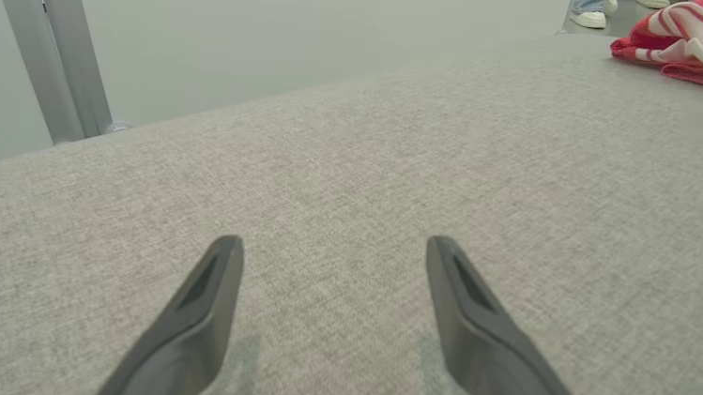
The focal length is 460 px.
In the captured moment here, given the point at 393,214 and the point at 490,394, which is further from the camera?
the point at 393,214

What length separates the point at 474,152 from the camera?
0.213 metres

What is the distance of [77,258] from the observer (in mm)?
140

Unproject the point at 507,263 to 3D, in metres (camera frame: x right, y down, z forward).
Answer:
(0.049, 0.021, 0.147)

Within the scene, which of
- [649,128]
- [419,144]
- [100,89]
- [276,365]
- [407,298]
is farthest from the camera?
[100,89]

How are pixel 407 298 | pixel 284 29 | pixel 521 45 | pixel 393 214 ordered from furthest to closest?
pixel 284 29 > pixel 521 45 > pixel 393 214 > pixel 407 298

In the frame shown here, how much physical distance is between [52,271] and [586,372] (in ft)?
0.500

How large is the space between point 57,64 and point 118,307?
0.473 meters

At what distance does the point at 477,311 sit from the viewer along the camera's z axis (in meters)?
0.082

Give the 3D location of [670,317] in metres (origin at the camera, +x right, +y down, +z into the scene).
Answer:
(0.089, 0.034, 0.130)

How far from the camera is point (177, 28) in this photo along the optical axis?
0.555 m

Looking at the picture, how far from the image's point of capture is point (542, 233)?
0.529 ft

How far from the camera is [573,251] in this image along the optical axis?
153 mm

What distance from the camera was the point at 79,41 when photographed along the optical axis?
49.0cm

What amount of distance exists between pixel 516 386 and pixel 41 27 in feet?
1.833

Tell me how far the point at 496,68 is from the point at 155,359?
34.2 cm

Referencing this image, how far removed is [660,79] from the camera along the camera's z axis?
33.9cm

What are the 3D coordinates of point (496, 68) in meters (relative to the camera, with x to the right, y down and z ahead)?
(0.108, -0.095, 0.357)

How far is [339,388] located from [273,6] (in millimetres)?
609

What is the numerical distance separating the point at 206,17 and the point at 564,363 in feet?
1.896

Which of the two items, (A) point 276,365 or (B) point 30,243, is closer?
(A) point 276,365

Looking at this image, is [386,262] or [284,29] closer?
[386,262]

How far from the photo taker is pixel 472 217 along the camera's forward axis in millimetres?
167
